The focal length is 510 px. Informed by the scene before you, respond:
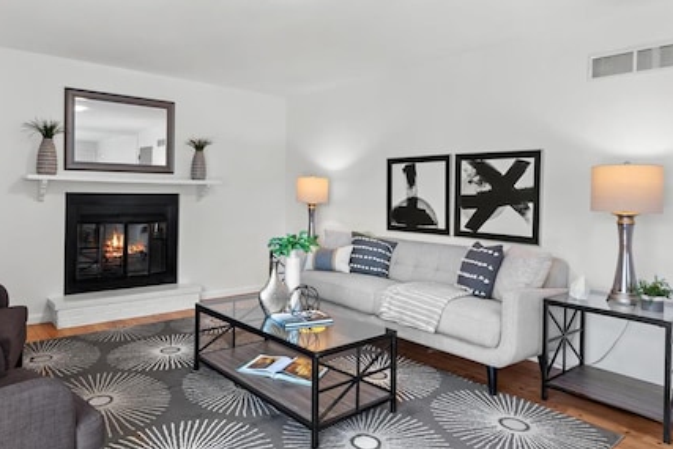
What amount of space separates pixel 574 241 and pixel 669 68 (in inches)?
47.7

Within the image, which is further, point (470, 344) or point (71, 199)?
point (71, 199)

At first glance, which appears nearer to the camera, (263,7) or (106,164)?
(263,7)

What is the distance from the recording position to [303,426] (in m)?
2.60

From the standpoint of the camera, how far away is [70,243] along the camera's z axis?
14.5 ft

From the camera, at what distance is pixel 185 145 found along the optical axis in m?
5.16

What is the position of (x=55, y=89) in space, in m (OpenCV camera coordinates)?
(-2.47, -1.19, 4.22)

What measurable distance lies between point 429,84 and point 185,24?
219cm

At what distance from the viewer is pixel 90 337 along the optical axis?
155 inches

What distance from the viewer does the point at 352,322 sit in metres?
3.08

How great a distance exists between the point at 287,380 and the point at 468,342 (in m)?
1.18

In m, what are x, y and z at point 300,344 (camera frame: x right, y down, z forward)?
(-0.19, 0.59, 2.59)

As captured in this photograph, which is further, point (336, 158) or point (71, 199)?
point (336, 158)

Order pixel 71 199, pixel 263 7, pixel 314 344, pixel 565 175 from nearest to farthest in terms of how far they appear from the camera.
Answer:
pixel 314 344
pixel 263 7
pixel 565 175
pixel 71 199

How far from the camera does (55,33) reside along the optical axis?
11.5ft

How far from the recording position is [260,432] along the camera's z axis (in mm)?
2578

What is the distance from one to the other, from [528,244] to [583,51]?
1395mm

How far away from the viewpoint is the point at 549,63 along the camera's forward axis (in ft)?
12.4

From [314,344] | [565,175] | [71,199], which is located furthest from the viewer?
[71,199]

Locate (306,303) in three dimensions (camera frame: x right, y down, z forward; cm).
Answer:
(-20, 50, 332)

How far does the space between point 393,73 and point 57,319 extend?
12.1 feet

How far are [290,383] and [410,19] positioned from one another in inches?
94.7

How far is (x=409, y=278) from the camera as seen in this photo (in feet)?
14.1
